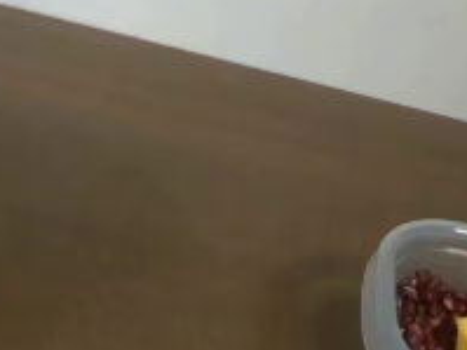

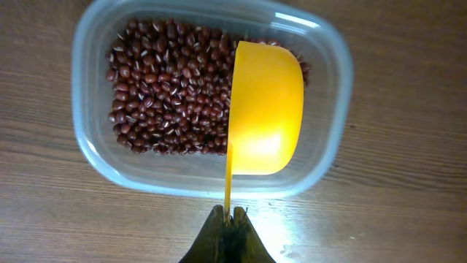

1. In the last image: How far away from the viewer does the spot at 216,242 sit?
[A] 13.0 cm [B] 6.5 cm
B
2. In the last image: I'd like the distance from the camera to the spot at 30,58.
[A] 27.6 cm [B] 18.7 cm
B
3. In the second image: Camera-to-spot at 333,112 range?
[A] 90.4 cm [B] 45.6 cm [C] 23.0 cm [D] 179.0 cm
C
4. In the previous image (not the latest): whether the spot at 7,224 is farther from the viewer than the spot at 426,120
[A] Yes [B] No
B
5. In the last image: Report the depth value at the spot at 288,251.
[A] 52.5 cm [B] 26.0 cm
B
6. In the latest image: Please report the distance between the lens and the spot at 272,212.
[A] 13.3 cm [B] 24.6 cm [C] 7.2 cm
B
